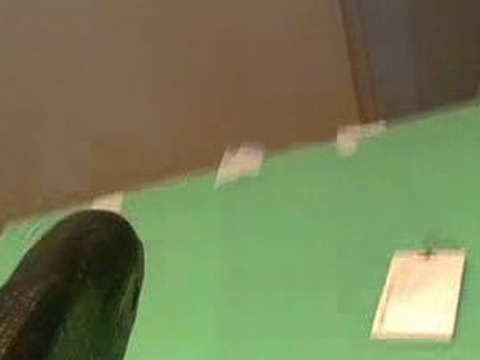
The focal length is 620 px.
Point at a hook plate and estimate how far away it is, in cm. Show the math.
Position in the image: (420, 296)
Endpoints: (382, 292), (460, 295)
Span in the image = sqrt((460 - 382)^2 + (295 - 292)^2) = 78 px
Actual span ≈ 4.7 cm
Depth = focal length * actual span / span in the image = 620 * 4.7 / 78 = 37.4 cm
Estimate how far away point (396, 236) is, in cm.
44.0
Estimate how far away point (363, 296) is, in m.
0.395
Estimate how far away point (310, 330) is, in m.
0.383
